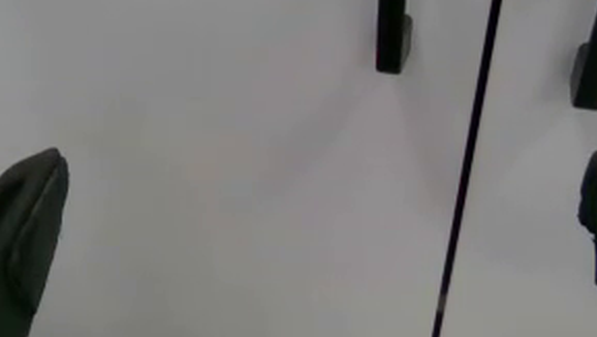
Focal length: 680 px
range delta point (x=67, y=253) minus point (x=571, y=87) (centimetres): 18
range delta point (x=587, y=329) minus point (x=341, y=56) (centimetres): 7
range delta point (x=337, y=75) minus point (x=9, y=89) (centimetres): -7
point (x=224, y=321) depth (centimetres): 47
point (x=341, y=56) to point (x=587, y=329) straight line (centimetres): 21
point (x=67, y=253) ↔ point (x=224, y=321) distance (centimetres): 12
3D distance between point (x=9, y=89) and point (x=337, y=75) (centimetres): 20
